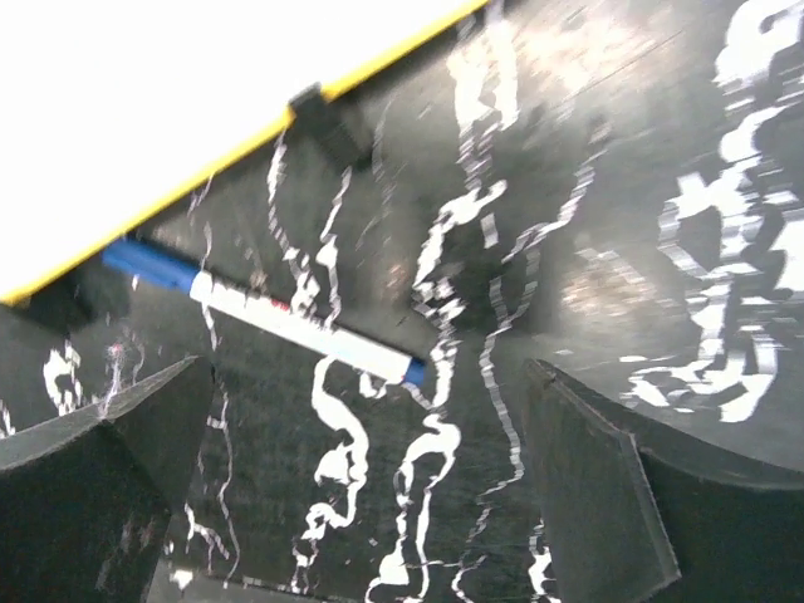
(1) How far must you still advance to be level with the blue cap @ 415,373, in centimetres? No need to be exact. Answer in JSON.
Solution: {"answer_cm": 4}
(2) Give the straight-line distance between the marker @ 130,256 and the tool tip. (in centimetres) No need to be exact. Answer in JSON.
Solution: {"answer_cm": 13}
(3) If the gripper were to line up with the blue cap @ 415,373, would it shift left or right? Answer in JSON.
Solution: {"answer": "right"}
